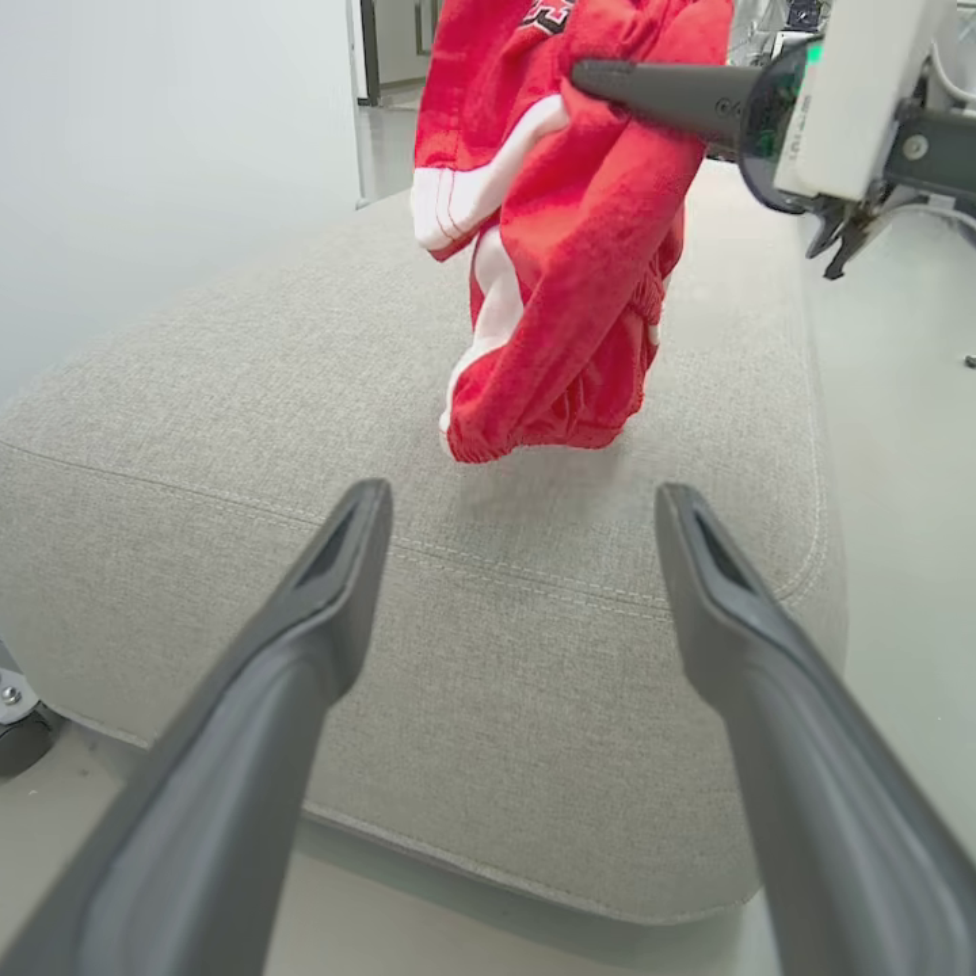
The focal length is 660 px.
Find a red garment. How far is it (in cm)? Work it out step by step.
Pixel: (552, 178)
Edges: (412, 200), (681, 245)
Span in pixels = √((681 - 412)² + (245 - 200)²) = 273 px
True span ≈ 10.6 cm
Distance = focal length · true span / span in pixels = 660 · 10.6 / 273 = 25.6 cm
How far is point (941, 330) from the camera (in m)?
1.47
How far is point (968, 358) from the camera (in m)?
1.35
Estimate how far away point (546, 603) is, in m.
0.31
